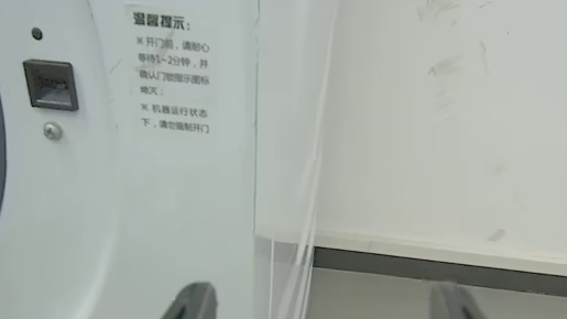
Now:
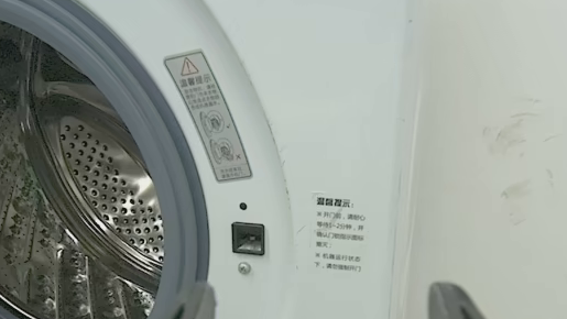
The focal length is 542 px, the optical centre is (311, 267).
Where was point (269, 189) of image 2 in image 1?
[68, 5]
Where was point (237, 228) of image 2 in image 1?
[33, 69]
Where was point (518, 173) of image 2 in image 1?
[446, 44]
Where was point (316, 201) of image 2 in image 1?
[133, 20]
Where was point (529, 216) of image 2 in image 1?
[456, 96]
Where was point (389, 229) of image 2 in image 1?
[245, 67]
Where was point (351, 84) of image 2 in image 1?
out of view
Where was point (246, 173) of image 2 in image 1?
out of view
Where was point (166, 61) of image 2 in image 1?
out of view
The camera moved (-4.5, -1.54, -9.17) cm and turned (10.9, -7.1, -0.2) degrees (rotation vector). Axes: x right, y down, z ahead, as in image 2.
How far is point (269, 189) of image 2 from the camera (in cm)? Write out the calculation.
Match in image 1: (68, 5)
Lens distortion: small
With the camera's turn undone = (68, 5) rotated by (-10.9, 7.1, 0.2) degrees = (159, 131)
Disparity in x = 159 - 269 = -110 px
Pixels from centre = 159 - 311 = -152 px
Depth = (focal length * move right - pixels from centre * move ahead) / disparity = (542 * (-4.5) - (-152) * (-9.17)) / (-110) = (-2439 - 1393.84) / (-110) = -3832.84 / (-110) = 34.8 cm
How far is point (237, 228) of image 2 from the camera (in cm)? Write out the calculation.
Match in image 1: (33, 69)
Lens distortion: small
With the camera's turn undone = (33, 69) rotated by (-10.9, 7.1, 0.2) degrees = (124, 186)
Disparity in x = 124 - 237 = -113 px
Pixels from centre = 124 - 311 = -187 px
Depth = (focal length * move right - pixels from centre * move ahead) / disparity = (542 * (-4.5) - (-187) * (-9.17)) / (-113) = (-2439 - 1714.79) / (-113) = -4153.79 / (-113) = 36.8 cm
